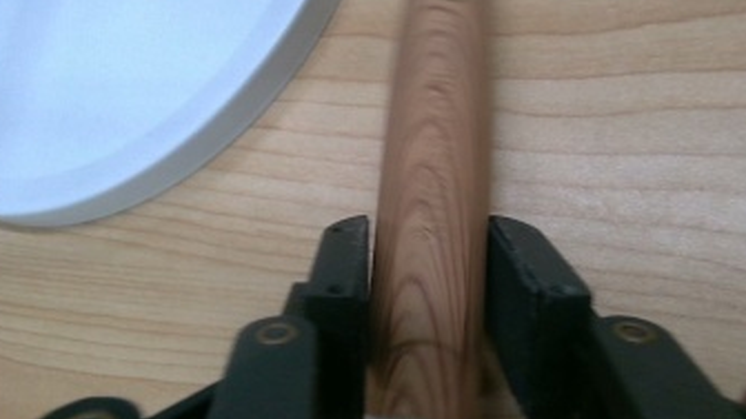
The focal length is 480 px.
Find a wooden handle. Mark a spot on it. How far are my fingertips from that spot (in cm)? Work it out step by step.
Where the fingertips would meet: at (438, 269), depth ≈ 11.2 cm
Wooden handle: at (431, 213), depth ≈ 8.7 cm
Forward = object depth - fingertip depth = 8.7 - 11.2 = -2.5 cm
Right of the fingertips ≈ -0.3 cm
Down from the fingertips ≈ -1.1 cm
Total distance = √(forward² + right² + down²) = √((-2.5)² + (-0.3)² + (-1.1)²) = 2.7 cm
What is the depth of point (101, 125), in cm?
14.2
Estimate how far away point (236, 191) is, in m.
0.135
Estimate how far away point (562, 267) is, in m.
0.076
